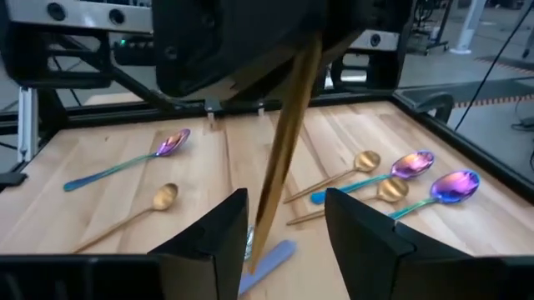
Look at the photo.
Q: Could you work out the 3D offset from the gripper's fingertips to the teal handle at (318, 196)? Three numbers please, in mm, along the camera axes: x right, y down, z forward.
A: (63, 44, 267)
